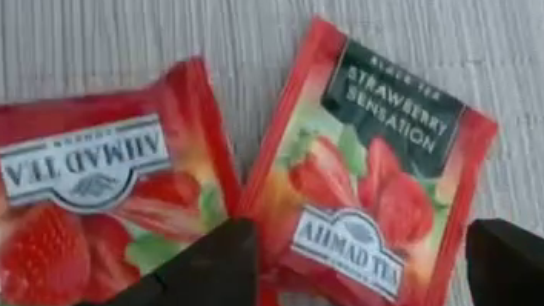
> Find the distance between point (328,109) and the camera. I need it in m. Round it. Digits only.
0.13
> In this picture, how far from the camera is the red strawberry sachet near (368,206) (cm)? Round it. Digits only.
13
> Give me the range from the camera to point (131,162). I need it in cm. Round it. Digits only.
11
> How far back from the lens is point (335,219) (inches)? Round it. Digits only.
5
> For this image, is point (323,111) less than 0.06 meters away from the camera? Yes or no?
No.
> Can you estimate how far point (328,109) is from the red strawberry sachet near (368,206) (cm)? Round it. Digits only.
3
